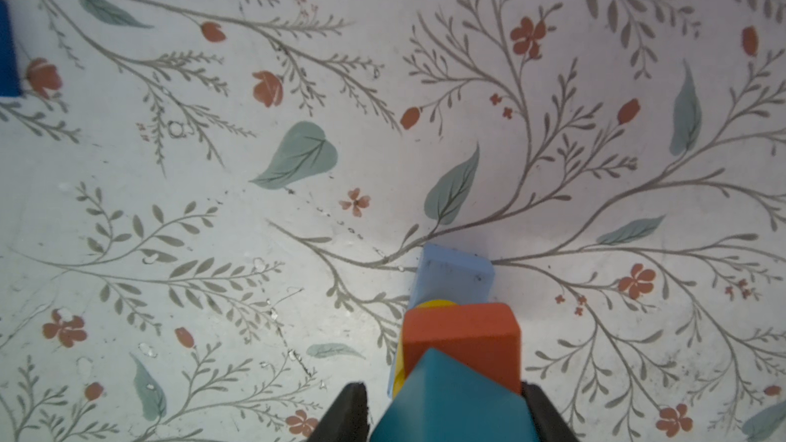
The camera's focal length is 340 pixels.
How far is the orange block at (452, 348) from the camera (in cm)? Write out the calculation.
Physical size ≈ 2.9 cm
Edge pixels: (402, 348), (521, 348)
Apparent size = 521 - 402 = 119 px
Distance from the camera = focal length · physical size / apparent size = 340 · 2.9 / 119 = 8.3 cm
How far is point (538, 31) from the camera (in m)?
0.12
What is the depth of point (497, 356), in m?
0.08
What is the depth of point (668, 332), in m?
0.15
